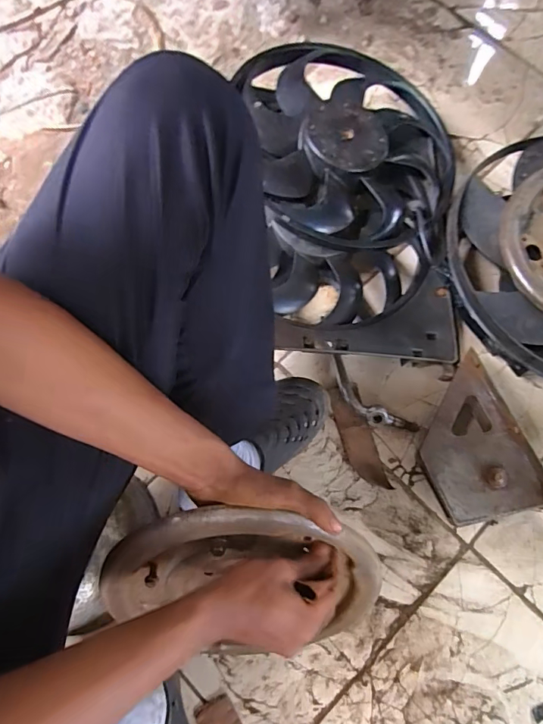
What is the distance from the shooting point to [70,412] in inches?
14.19

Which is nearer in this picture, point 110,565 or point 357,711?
point 110,565

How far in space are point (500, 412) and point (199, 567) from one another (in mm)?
432

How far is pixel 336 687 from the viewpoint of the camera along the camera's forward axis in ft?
1.71

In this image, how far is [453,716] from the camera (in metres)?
0.49

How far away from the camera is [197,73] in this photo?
366mm

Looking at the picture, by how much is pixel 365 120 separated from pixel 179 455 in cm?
60.7

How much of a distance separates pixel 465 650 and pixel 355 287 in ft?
1.85

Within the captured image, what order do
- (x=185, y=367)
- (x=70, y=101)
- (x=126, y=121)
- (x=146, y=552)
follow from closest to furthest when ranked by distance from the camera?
1. (x=126, y=121)
2. (x=146, y=552)
3. (x=185, y=367)
4. (x=70, y=101)

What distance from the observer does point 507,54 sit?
846mm

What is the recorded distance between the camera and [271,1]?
0.94 metres

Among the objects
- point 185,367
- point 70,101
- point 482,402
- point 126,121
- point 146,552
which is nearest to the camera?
point 126,121

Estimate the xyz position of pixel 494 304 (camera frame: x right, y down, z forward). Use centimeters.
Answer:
(32.0, -7.7, 60.5)

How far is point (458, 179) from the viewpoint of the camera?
2.653 feet

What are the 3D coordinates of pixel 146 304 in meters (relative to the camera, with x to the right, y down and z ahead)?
(-0.108, -0.045, 0.407)

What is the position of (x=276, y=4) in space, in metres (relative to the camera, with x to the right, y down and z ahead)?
(0.017, -0.669, 0.932)

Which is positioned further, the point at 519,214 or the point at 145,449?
the point at 519,214

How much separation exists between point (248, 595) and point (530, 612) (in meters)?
0.44

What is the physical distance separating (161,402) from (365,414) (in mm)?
345

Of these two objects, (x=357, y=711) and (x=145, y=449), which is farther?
(x=357, y=711)

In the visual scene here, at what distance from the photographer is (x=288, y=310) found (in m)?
0.68

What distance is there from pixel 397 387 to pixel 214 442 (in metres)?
0.38

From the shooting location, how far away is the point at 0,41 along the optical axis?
0.96 metres
